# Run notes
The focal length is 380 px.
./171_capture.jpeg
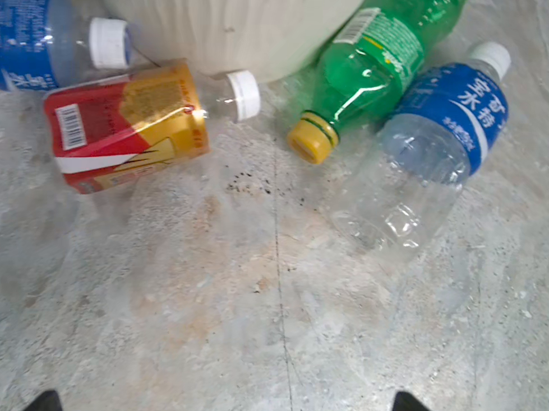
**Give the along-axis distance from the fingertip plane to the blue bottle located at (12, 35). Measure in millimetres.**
180mm

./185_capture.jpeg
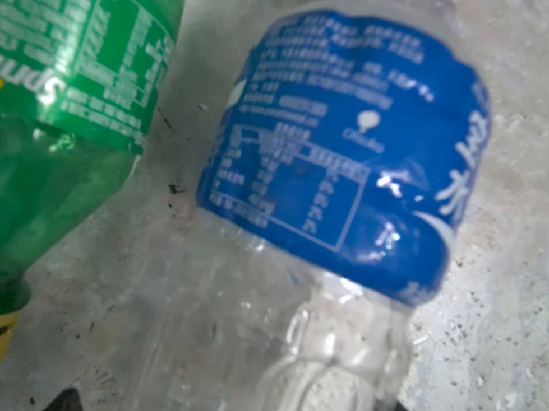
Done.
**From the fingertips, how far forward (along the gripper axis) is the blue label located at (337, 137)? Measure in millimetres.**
6mm

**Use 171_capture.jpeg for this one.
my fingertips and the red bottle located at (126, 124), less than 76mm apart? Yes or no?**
no

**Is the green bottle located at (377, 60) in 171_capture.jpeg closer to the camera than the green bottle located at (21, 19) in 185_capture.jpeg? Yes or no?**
no

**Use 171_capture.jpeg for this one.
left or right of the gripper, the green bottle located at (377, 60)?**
right

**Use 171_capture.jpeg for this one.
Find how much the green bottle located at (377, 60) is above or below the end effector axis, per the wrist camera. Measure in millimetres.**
up 50mm

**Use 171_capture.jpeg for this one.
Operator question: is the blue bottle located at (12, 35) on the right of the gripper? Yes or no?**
no

